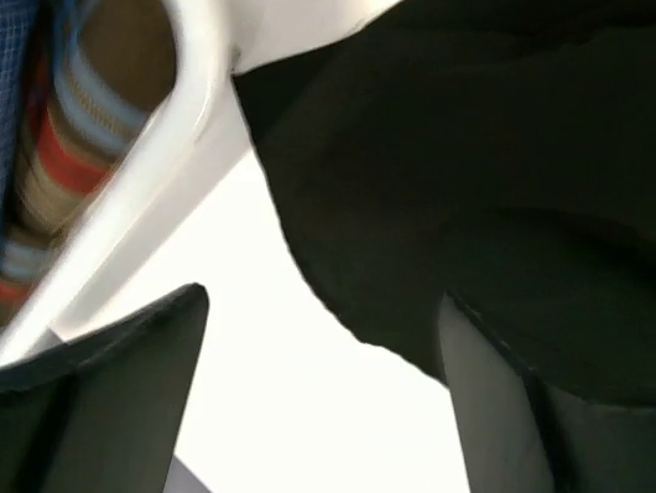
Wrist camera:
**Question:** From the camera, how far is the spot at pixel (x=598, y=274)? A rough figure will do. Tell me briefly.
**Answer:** Maybe 199 mm.

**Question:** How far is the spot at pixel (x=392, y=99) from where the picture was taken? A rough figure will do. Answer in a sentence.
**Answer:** It's about 212 mm away.

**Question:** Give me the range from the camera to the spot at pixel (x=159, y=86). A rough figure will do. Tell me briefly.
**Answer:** 169 mm from the camera.

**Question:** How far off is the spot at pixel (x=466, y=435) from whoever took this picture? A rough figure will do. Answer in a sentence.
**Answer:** The camera is 119 mm from the spot at pixel (x=466, y=435).

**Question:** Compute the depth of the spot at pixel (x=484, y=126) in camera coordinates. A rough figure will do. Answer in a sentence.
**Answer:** That's 200 mm.

